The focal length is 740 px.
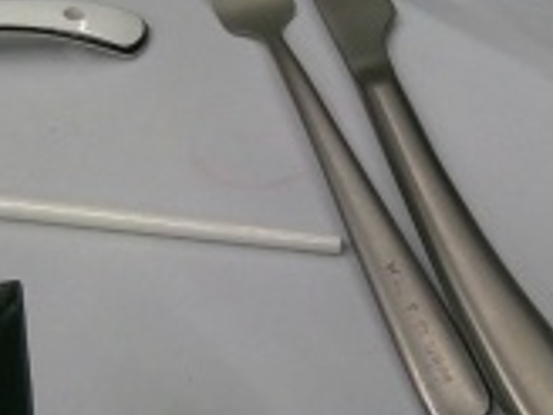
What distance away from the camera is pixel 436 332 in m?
0.145

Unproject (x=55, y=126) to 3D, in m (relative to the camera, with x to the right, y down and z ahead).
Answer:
(-0.061, -0.022, 0.207)

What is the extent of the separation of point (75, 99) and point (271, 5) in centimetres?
6.4

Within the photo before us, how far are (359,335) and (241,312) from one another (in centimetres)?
2.6

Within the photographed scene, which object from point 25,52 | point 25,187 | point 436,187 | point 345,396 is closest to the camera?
point 345,396

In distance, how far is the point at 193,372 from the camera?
0.491ft

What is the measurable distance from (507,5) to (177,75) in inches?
3.79

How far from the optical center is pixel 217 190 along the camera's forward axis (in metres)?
0.182

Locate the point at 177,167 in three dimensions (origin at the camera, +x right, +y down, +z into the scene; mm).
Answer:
(-25, -10, 189)

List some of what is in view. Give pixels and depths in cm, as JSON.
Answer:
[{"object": "fork", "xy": [328, 136], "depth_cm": 18.4}]

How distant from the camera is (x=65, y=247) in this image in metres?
0.177

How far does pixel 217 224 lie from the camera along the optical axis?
174mm

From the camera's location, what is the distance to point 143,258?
0.562 ft

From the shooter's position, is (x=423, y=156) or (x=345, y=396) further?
(x=423, y=156)

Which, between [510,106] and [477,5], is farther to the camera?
[477,5]

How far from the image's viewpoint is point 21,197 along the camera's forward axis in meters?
0.191

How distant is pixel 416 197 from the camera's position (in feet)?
0.547

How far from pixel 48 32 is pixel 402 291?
13.4cm
